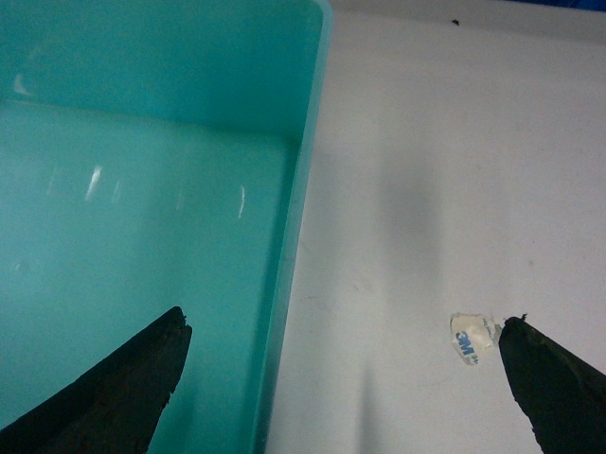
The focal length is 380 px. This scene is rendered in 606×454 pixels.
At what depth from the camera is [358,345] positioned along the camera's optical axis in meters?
0.21

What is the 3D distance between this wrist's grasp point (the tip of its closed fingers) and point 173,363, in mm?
45

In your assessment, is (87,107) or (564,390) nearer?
(564,390)

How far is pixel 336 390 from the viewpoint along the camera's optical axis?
204mm

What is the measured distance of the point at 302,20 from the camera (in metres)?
0.17

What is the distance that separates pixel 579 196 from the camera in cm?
25.5

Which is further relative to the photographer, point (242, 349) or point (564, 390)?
point (242, 349)

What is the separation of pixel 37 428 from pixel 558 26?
1.330 feet

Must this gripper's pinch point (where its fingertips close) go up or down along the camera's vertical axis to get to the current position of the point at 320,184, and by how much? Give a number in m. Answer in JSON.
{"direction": "up", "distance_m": 0.055}

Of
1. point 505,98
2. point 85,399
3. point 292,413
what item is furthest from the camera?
point 505,98

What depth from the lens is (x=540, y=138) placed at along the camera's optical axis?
271mm

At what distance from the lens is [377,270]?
0.753 feet

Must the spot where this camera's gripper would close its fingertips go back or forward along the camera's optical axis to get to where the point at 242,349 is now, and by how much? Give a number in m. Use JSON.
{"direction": "forward", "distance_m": 0.109}

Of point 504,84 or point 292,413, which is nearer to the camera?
point 292,413

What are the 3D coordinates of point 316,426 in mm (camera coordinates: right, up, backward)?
(3, -101, -197)

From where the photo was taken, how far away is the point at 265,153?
25.3cm

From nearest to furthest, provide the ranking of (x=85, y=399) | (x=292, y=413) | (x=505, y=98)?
1. (x=85, y=399)
2. (x=292, y=413)
3. (x=505, y=98)

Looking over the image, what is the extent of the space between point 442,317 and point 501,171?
0.369 feet

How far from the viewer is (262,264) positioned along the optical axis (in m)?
0.23

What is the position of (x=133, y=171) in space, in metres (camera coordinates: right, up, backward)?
(-0.114, 0.040, -0.244)

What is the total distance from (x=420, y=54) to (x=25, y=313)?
0.32m

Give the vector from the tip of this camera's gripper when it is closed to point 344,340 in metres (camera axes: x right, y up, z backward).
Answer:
(0.010, -0.037, -0.112)

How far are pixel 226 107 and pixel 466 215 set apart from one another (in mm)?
166

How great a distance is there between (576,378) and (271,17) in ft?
0.57

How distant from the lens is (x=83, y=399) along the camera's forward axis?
6.7 cm

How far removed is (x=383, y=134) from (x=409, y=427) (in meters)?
0.18

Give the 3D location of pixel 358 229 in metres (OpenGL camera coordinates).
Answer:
(0.030, 0.002, -0.239)
